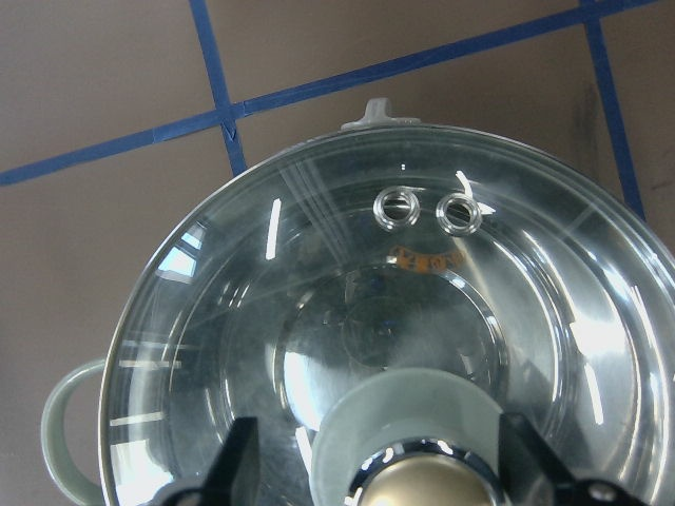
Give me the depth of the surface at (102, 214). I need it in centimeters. 32.4 centimeters.
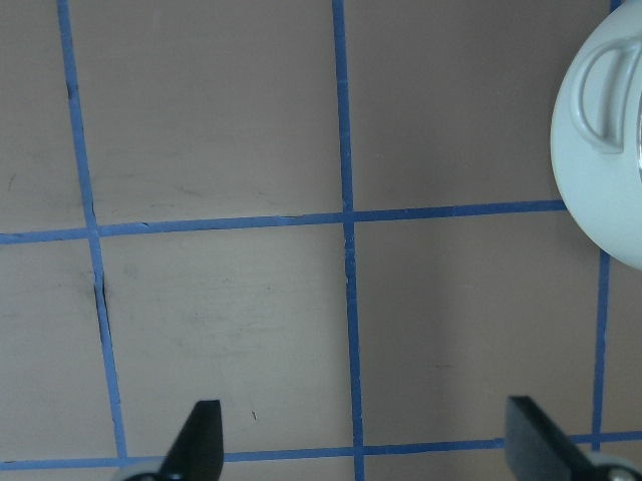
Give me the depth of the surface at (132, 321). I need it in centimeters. 45.0 centimeters.
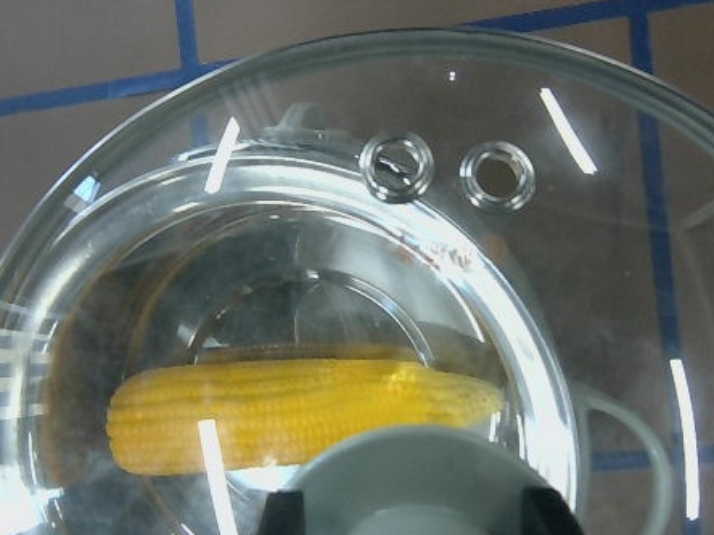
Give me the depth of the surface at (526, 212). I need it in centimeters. 25.0 centimeters.
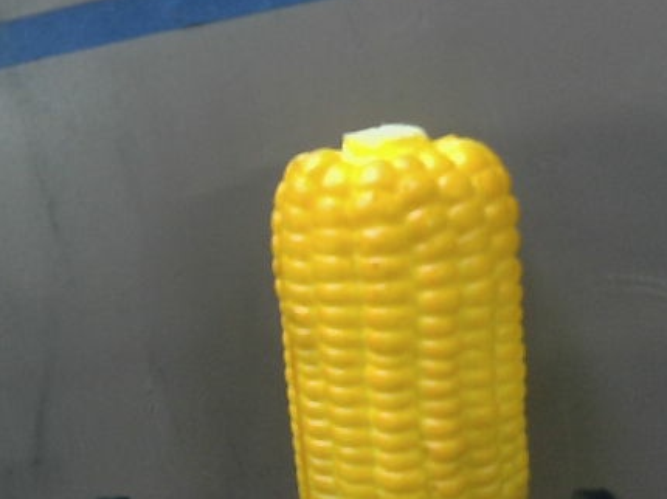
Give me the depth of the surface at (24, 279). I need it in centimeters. 17.6 centimeters.
